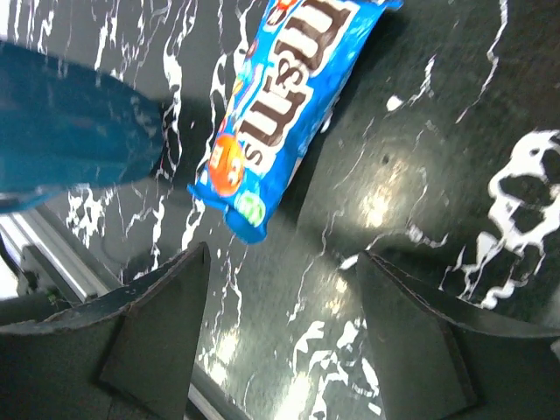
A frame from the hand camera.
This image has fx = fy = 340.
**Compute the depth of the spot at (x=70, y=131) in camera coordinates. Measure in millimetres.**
179 mm.

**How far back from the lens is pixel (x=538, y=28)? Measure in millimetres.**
120 mm.

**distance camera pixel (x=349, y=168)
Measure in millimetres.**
163 mm.

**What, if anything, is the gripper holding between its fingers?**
Nothing

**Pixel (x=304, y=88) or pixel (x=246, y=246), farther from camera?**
Pixel (x=246, y=246).

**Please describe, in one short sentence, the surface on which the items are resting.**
The items are resting on a dark, marble-patterned surface with white veins.

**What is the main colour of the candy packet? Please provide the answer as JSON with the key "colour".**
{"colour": "blue"}

